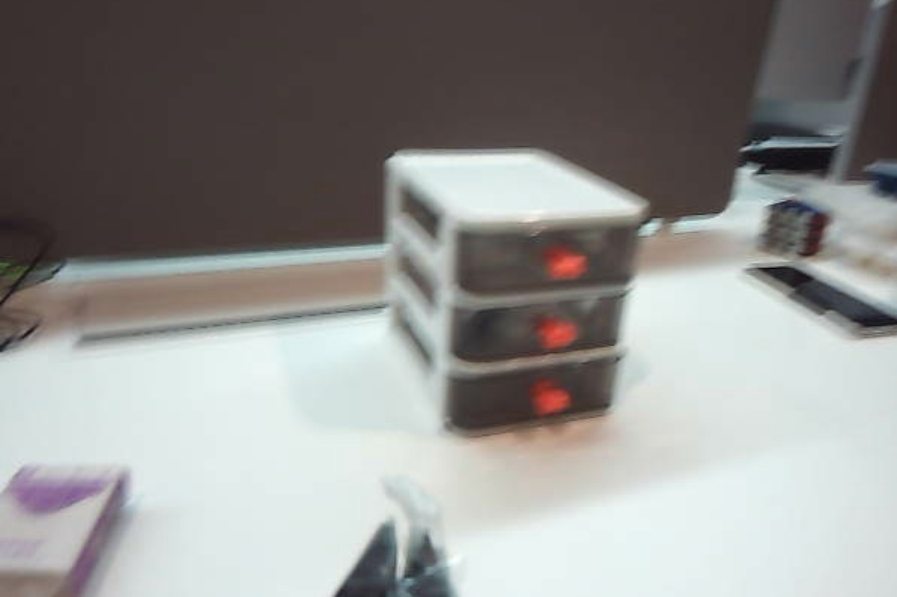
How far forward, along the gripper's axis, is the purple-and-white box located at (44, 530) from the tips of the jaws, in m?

Approx. 0.154 metres

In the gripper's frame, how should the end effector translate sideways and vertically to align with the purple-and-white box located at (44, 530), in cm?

Left: 18.9 centimetres and down: 17.5 centimetres

